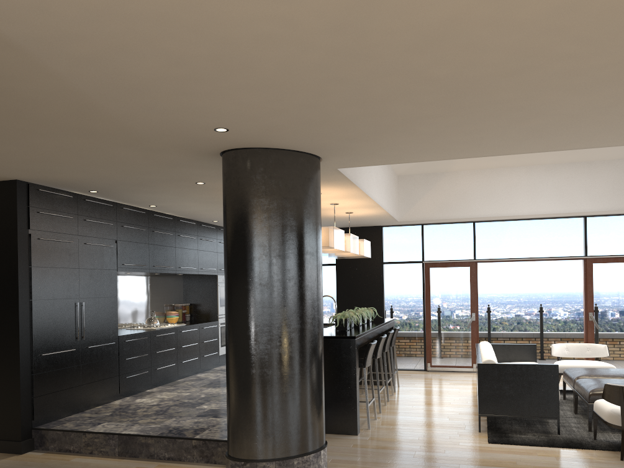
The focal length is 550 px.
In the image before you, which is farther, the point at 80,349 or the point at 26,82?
the point at 80,349

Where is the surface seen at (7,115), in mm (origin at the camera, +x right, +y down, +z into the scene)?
(-1936, -750, 3569)

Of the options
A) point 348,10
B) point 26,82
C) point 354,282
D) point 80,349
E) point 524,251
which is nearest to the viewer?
point 348,10

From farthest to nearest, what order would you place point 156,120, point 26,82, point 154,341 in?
1. point 154,341
2. point 156,120
3. point 26,82

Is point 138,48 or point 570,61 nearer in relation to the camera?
point 138,48

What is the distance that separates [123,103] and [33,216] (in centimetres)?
291

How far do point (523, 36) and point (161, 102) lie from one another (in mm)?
2035

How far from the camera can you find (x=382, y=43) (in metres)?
2.65

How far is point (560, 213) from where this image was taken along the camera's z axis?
9068 millimetres

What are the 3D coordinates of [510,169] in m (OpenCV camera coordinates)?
(3.33, -1.07, 9.35)

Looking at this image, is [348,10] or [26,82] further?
[26,82]

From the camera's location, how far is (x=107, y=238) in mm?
6794

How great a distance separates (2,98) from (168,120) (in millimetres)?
963

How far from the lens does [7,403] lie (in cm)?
536

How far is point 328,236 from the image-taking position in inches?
249

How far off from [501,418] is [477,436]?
0.80m

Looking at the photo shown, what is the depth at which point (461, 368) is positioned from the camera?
9.76 meters

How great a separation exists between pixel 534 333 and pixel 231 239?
28.9 feet

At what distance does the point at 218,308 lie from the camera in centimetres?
965

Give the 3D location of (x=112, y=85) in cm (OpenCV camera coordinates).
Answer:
(-109, -81, 310)

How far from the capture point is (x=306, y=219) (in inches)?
182

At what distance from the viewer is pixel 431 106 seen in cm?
356

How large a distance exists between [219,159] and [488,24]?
287 centimetres
